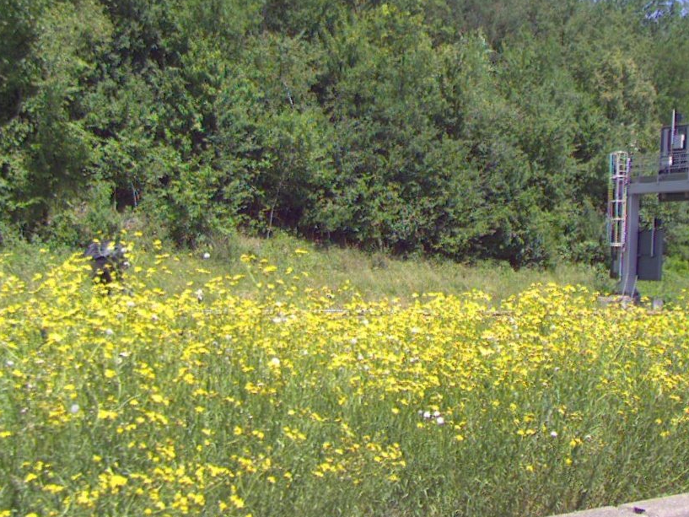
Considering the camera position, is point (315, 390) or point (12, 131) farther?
point (12, 131)

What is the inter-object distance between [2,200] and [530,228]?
26997mm

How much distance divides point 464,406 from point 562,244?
160 ft

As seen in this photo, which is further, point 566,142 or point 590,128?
point 590,128

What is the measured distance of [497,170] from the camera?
43538mm

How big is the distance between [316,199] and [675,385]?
37063mm

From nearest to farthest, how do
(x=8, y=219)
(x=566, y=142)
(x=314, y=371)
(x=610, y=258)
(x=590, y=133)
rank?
(x=314, y=371) → (x=8, y=219) → (x=610, y=258) → (x=566, y=142) → (x=590, y=133)

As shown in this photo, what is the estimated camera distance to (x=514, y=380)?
270 centimetres

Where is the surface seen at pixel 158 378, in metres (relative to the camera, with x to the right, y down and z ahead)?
(-0.49, 0.30, 2.12)

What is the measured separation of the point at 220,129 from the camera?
35.3m

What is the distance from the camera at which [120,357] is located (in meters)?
2.12

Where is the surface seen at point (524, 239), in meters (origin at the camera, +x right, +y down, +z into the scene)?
(9.31, -0.90, 44.93)

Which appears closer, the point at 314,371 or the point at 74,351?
the point at 74,351

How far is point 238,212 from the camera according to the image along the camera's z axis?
3525 cm

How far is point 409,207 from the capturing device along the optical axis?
1607 inches

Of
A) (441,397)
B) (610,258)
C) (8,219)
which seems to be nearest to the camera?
(441,397)

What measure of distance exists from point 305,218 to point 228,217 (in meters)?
6.30

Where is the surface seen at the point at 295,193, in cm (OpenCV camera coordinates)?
(-242, -294, 3963)

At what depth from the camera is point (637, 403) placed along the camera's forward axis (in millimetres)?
2984

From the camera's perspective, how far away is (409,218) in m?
41.0

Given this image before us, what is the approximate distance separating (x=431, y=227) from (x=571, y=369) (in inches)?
1560

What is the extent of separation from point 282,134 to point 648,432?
35.0m

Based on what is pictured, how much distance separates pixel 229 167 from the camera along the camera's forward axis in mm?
36764
